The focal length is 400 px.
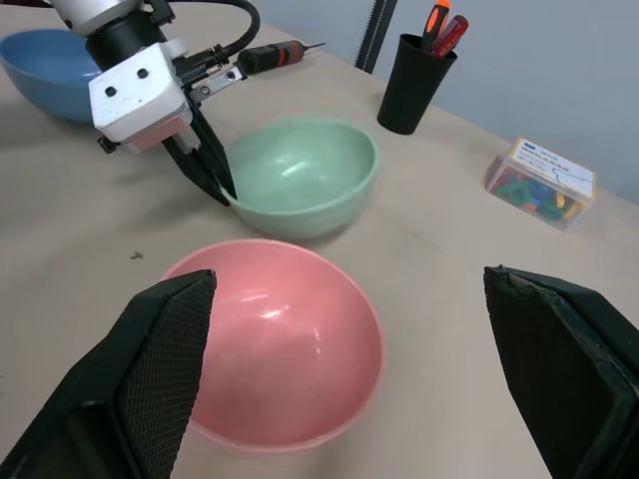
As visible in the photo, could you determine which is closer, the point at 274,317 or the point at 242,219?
the point at 274,317

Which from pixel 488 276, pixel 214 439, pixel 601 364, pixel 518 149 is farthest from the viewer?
pixel 518 149

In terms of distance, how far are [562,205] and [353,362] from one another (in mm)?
386

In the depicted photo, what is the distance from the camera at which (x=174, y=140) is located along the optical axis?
0.28 metres

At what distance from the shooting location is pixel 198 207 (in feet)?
1.13

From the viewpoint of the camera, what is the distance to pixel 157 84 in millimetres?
209

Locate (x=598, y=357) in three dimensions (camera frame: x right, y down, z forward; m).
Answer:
(0.044, 0.018, 0.061)

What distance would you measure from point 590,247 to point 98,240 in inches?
21.01

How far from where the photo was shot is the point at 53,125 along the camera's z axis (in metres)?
0.37

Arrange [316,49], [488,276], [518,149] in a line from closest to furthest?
[488,276] < [518,149] < [316,49]

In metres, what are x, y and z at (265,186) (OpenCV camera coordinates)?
(-0.045, -0.050, 0.364)

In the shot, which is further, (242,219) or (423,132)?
(423,132)

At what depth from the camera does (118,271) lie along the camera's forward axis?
0.28 m

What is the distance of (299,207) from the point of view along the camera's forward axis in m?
0.37

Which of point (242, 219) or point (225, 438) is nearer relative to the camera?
point (225, 438)

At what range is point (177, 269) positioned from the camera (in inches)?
8.86

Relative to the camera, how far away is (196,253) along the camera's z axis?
0.772ft

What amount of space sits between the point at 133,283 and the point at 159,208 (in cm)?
8.1

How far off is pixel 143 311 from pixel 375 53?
36.28 inches

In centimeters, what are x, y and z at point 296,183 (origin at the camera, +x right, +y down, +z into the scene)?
(-1.8, -5.5, 38.1)

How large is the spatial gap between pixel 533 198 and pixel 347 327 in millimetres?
362

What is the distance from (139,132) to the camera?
0.704ft

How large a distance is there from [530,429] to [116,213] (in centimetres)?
31.7
